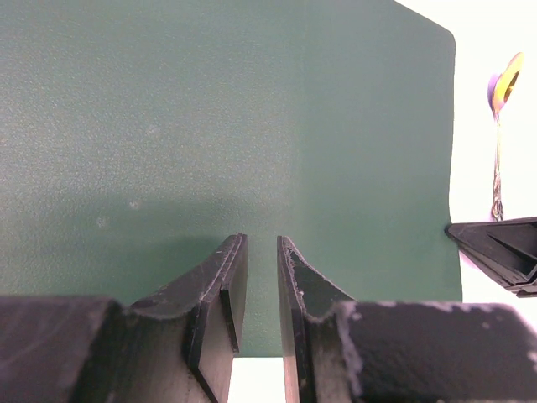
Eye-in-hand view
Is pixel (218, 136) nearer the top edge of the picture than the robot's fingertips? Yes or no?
Yes.

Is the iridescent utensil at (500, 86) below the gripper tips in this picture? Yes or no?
No.

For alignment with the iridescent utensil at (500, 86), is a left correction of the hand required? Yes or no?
No

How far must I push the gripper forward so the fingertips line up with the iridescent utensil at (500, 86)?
The iridescent utensil at (500, 86) is 271 mm ahead.

